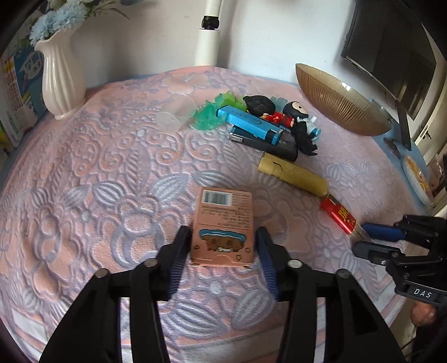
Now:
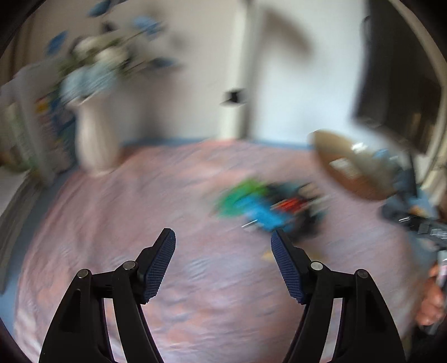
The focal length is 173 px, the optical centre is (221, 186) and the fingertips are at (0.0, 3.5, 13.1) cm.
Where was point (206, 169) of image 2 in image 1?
[181, 88]
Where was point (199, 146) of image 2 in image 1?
[173, 72]
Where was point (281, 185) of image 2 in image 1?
[267, 101]
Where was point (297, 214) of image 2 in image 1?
[287, 128]
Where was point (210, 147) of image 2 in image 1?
[185, 72]
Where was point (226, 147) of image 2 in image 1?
[203, 71]
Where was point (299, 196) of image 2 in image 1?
[286, 114]
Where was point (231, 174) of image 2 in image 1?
[209, 91]
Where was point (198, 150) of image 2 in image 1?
[172, 75]
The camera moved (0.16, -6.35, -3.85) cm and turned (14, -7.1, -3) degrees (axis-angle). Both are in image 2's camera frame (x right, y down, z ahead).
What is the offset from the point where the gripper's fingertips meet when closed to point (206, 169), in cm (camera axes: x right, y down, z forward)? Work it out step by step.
Same point in image 1: (181, 88)
Lens distortion: too large to triangulate
Estimated depth: about 31.5 cm
Right of the camera = (x - centre x) * depth / focal length = (206 - 221) * 31.5 / 173 = -2.7 cm
Down from the camera = (y - centre y) * depth / focal length = (169 - 186) * 31.5 / 173 = -3.1 cm
Offset = (right, down, depth) - fingertips = (-2.7, -3.1, 31.5) - (0.0, 3.5, 13.1) = (-2.7, -6.6, 18.4) cm
Would closing now pinch that exact spot? no
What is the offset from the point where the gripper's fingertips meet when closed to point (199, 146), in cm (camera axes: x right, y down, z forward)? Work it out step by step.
Same point in image 1: (173, 72)
Lens distortion: too large to triangulate
Estimated depth: about 36.2 cm
Right of the camera: about -4.7 cm
Down from the camera: about -8.7 cm
Offset = (right, down, depth) - fingertips = (-4.7, -8.7, 36.2) - (0.0, 3.5, 13.1) = (-4.7, -12.2, 23.1) cm
Would closing now pinch that exact spot? no
